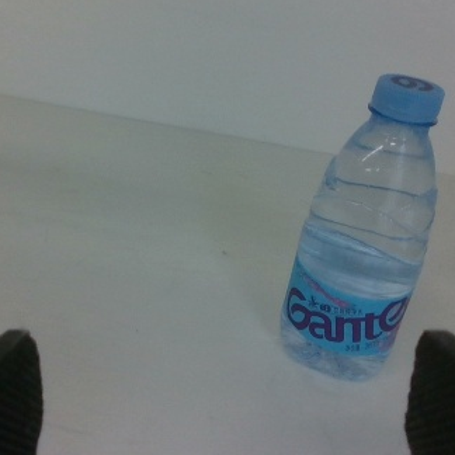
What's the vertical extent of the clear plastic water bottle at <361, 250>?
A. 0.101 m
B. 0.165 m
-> B
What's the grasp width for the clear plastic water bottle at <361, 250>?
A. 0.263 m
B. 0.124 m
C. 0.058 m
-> C
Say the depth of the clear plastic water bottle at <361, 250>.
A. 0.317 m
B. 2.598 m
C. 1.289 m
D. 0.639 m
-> A
